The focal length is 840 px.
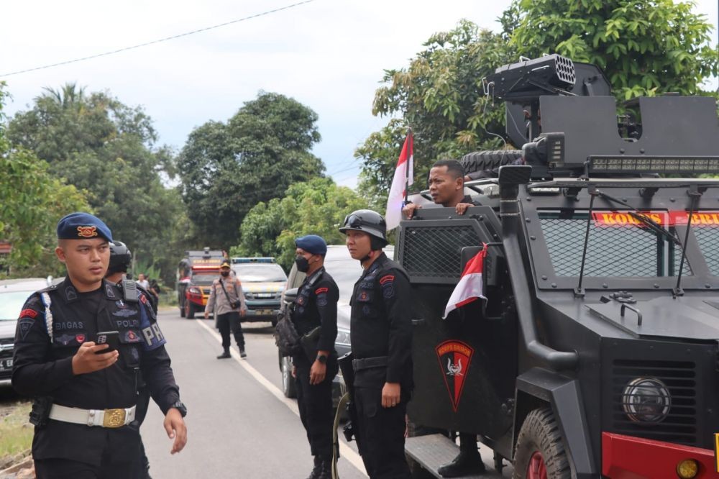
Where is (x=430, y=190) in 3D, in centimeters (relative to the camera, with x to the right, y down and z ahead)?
(53, -37, 632)

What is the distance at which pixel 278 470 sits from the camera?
7539mm

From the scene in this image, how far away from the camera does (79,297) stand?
12.8ft

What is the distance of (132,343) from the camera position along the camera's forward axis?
3.98 m

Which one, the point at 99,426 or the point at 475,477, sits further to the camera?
the point at 475,477

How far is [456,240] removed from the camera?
569 centimetres

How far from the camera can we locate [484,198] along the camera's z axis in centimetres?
586

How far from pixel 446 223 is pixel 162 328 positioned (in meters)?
20.0

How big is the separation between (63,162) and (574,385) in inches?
1779

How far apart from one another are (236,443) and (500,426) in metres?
4.21

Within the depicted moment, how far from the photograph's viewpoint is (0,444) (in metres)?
8.69

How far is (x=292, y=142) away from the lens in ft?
139

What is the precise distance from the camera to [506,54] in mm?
14219

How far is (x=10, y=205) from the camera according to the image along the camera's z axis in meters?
16.3

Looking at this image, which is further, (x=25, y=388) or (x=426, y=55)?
(x=426, y=55)

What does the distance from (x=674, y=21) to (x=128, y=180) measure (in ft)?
128

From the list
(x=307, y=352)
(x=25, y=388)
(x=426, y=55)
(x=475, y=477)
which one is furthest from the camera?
(x=426, y=55)

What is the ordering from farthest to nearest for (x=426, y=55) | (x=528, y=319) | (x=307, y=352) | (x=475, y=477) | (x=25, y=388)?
(x=426, y=55) → (x=307, y=352) → (x=475, y=477) → (x=528, y=319) → (x=25, y=388)

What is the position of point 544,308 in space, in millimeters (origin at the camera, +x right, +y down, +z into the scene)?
(991, 371, 4512)

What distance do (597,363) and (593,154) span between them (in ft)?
6.68

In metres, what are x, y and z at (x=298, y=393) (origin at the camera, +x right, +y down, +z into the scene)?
(-0.52, 1.30, 7.11)

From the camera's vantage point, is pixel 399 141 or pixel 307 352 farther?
pixel 399 141

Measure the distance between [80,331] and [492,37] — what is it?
12.4 metres
